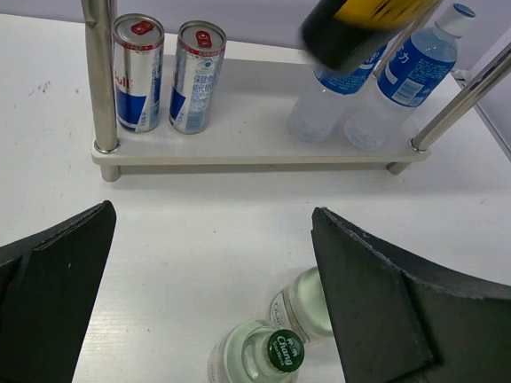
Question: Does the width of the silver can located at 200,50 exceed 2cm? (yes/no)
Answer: Yes

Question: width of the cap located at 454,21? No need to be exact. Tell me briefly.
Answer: Just about 3cm.

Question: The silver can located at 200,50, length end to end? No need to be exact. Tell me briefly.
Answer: around 14cm

